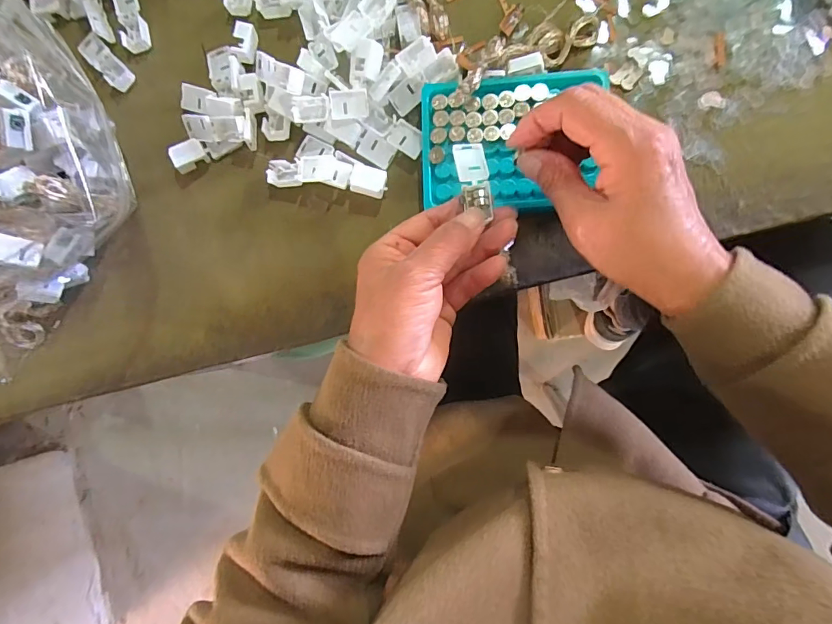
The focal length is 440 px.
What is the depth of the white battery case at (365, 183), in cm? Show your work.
Edge pixels: (349, 176), (386, 188)
Physical size ≈ 2.9 cm
Size in the image = √((386 - 349)² + (188 - 176)²) = 39 px
Distance from the camera = focal length × physical size / size in the image = 440 × 2.9 / 39 = 32.7 cm
